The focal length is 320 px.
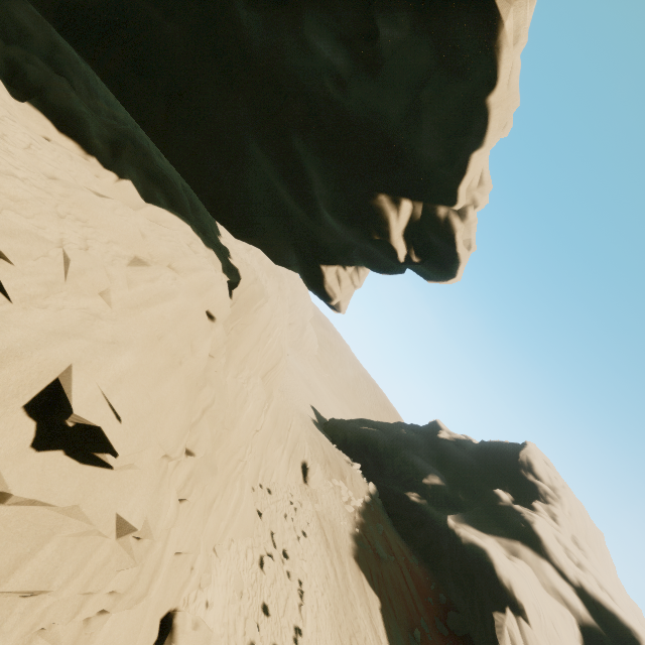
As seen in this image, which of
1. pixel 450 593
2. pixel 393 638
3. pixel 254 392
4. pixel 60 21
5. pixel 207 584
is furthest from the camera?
pixel 450 593

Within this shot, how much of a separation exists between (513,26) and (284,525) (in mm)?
20747

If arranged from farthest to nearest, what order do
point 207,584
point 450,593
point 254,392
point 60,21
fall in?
point 450,593 > point 254,392 > point 207,584 > point 60,21

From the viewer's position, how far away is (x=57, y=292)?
4.51 m

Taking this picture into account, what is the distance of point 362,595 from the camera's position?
18750 mm

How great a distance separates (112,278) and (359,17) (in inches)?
263

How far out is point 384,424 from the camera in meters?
51.4

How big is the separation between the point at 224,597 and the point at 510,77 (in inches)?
631

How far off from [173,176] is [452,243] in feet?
35.4

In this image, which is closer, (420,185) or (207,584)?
(420,185)

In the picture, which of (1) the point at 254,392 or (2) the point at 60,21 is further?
(1) the point at 254,392

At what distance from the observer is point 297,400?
4212 cm

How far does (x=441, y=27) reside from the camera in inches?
223

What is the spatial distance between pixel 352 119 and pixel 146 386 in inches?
301

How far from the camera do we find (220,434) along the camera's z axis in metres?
10.2

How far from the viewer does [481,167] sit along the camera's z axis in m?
8.03

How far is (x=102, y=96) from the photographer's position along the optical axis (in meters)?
11.6

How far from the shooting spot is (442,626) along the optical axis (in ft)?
66.8

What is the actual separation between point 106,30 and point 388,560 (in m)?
30.1

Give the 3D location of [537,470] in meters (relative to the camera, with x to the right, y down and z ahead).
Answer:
(25.48, 17.48, 38.19)

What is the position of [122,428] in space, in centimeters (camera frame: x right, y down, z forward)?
(-270, 144, 436)

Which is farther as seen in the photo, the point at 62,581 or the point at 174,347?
the point at 174,347

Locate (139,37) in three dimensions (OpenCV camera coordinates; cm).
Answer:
(-456, -710, 805)
